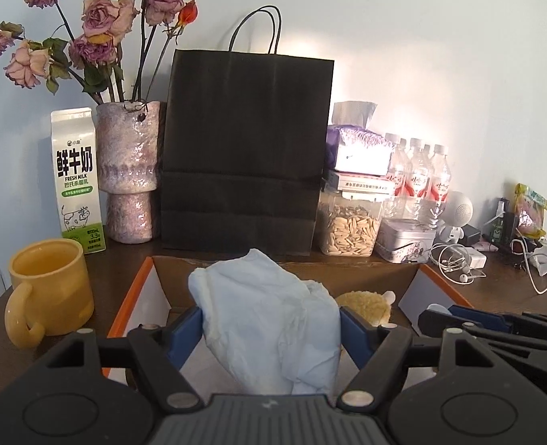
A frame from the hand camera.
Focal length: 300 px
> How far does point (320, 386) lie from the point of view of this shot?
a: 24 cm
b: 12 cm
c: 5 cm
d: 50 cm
b
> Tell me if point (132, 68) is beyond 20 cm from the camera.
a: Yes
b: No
a
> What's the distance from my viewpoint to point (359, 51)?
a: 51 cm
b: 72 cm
a
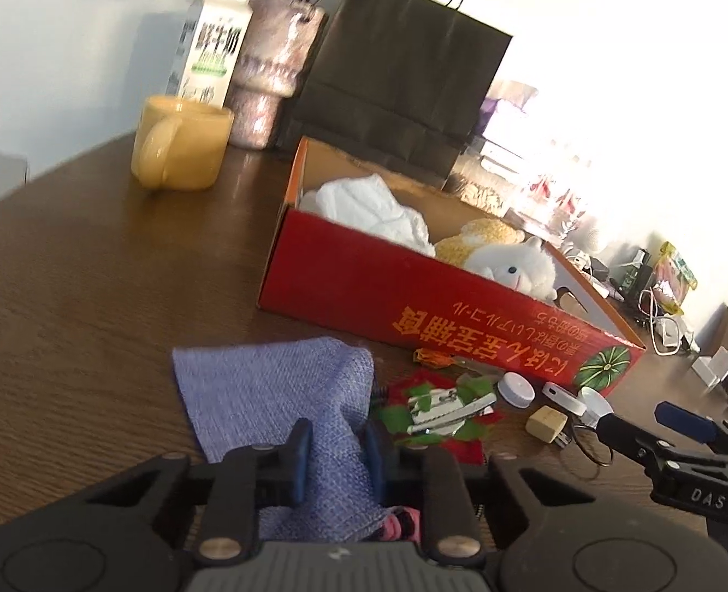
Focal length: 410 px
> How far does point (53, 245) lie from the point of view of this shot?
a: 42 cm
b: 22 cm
b
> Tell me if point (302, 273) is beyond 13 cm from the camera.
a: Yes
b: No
a
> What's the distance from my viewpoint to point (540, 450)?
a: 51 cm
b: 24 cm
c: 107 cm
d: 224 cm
b
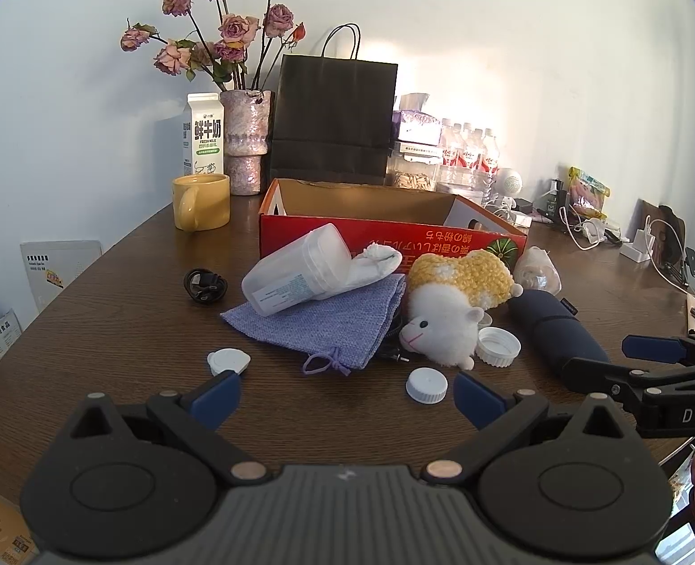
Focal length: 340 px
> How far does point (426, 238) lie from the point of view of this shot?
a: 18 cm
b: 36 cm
b
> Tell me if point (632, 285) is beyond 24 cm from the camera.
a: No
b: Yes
b
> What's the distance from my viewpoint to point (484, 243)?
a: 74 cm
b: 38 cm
b
